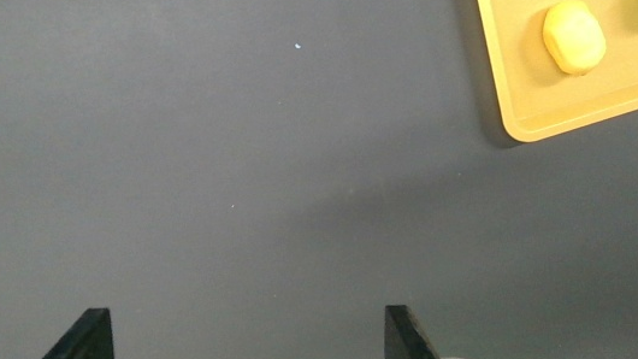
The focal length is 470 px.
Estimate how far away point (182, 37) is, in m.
0.587
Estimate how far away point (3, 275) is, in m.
0.655
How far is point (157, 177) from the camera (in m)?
0.627
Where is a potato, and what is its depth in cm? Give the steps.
Location: (573, 36)
Opposite edges: (554, 5), (592, 68)
Size in the image = sqrt((592 - 554)**2 + (68 - 5)**2) = 74 px
Real size ~ 8.7 cm
Depth = focal length * real size / size in the image = 470 * 8.7 / 74 = 55.3 cm
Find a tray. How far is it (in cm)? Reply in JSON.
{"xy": [530, 115], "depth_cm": 61.2}
